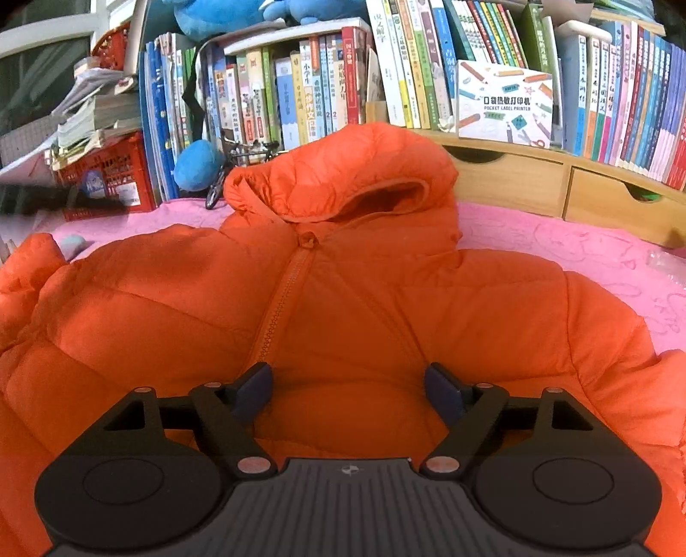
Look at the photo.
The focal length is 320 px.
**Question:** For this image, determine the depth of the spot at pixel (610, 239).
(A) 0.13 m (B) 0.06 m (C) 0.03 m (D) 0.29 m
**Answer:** (D) 0.29 m

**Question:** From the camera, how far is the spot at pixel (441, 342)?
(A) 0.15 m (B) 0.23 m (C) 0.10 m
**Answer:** (A) 0.15 m

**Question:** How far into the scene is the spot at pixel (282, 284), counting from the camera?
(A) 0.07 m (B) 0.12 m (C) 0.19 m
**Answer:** (C) 0.19 m

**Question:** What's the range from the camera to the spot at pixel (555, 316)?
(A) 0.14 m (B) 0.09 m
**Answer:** (A) 0.14 m

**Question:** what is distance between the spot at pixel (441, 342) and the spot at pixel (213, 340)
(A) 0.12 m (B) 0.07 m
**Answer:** (A) 0.12 m

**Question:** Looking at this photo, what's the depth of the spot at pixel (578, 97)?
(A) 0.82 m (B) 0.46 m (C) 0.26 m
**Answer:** (C) 0.26 m

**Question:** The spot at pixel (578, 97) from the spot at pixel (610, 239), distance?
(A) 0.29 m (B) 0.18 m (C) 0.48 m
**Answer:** (B) 0.18 m

